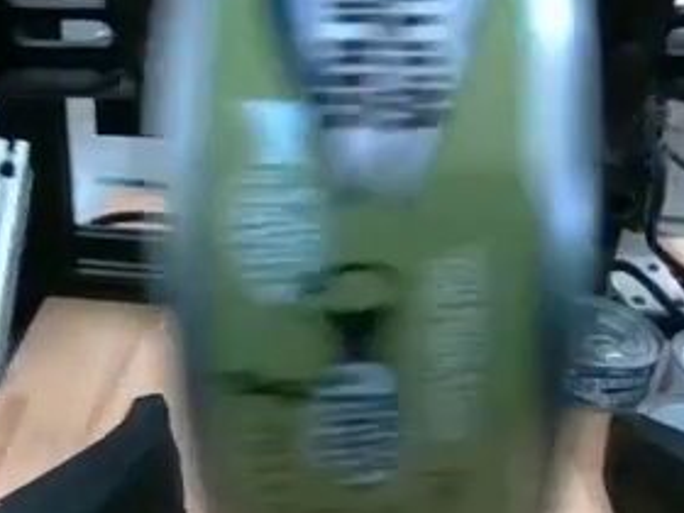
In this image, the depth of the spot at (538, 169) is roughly 0.08m.
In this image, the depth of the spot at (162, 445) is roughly 0.10m.
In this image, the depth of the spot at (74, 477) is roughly 0.08m.
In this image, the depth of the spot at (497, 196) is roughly 0.08m.
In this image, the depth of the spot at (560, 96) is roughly 0.08m.
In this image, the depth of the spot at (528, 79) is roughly 0.08m.
